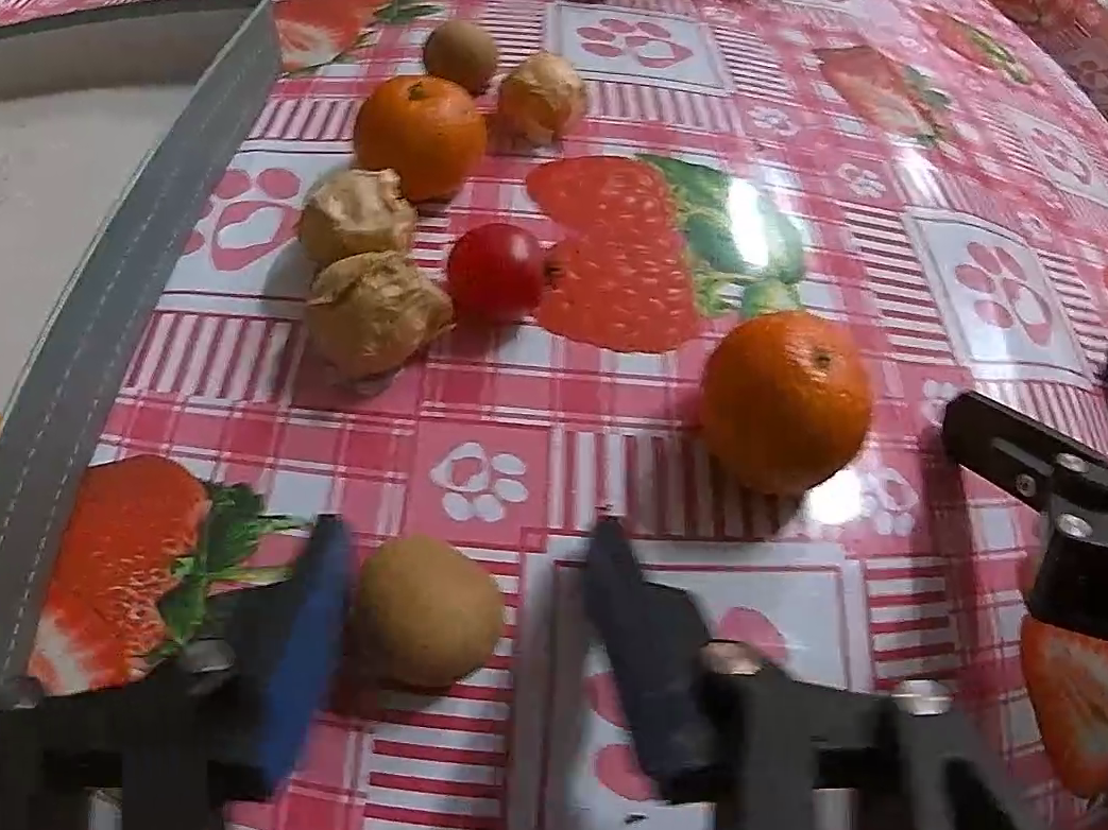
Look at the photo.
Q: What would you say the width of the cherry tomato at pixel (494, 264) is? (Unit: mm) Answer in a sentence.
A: Width-wise, the cherry tomato at pixel (494, 264) comes in at 22 mm.
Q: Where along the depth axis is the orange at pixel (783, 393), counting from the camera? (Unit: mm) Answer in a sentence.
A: Measured from the camera, the orange at pixel (783, 393) is 114 mm away.
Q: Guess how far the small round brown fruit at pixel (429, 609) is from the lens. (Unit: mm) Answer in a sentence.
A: The small round brown fruit at pixel (429, 609) lies at roughly 99 mm from the camera.
